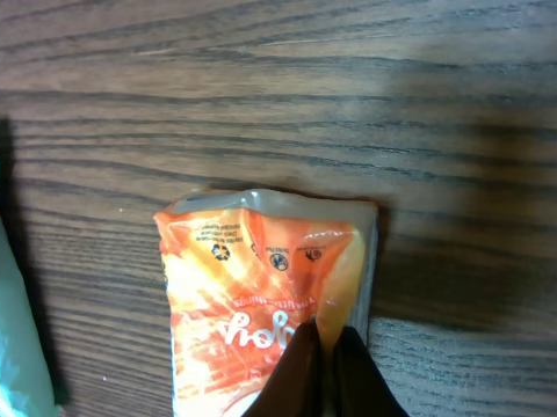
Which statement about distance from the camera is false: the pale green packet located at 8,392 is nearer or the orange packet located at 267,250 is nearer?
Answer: the pale green packet is nearer
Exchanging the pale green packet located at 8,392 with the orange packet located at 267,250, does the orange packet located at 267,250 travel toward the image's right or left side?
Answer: left
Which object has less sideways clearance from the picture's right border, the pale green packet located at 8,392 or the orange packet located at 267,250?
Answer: the orange packet
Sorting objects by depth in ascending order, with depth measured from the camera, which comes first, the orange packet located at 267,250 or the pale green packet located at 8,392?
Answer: the orange packet
